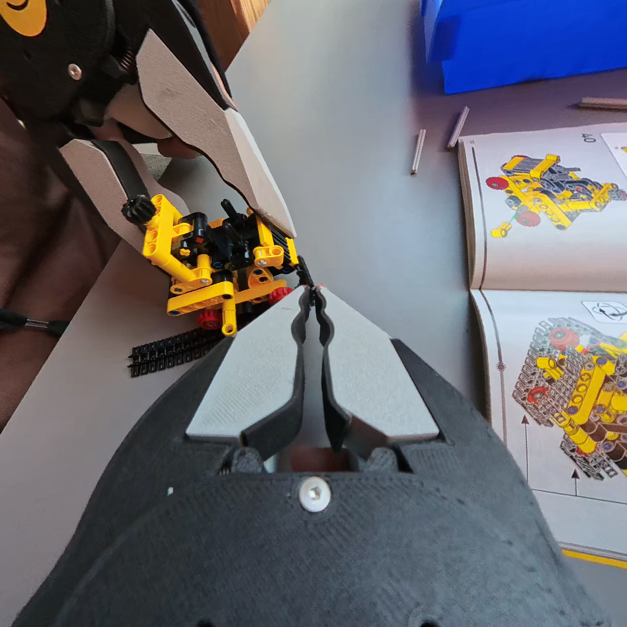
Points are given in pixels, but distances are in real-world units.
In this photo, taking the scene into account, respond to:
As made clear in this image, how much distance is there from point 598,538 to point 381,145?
25.1cm

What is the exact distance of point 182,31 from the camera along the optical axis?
0.108 meters

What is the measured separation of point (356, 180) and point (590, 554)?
0.762ft

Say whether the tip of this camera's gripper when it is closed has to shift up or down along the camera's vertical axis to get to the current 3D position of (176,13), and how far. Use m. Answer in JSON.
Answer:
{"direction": "up", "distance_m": 0.107}

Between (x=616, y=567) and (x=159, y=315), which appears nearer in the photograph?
(x=616, y=567)

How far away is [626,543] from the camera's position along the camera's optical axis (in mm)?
104

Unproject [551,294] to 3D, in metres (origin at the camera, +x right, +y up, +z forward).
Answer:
(0.127, 0.010, 0.141)

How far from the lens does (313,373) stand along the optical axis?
0.156m

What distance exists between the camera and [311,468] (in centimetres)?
13.8

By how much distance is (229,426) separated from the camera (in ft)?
0.217

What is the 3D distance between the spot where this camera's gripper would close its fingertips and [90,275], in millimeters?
288

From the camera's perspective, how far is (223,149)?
12.5cm

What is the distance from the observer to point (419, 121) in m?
0.206

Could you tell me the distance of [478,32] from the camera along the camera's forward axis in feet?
0.558

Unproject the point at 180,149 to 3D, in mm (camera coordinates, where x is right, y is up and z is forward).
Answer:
(-90, 111, 178)

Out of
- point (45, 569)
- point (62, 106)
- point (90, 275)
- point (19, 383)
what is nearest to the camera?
point (62, 106)

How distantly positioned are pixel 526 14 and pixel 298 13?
25.5 centimetres

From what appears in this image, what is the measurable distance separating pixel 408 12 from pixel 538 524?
396 millimetres

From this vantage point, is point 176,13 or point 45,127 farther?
point 45,127

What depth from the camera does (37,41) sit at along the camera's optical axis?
116 mm

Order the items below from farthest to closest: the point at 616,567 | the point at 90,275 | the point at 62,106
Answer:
the point at 90,275
the point at 62,106
the point at 616,567

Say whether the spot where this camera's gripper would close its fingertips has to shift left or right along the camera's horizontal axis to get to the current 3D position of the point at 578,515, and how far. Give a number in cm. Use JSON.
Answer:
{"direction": "right", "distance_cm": 11.0}

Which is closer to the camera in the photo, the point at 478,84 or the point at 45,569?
the point at 45,569

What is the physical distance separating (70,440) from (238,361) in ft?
0.571

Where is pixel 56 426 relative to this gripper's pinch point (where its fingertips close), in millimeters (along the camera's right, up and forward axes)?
(-173, -91, 25)

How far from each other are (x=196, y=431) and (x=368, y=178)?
19.9 centimetres

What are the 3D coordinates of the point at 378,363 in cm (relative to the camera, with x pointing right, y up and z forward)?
(2.1, -1.6, 8.5)
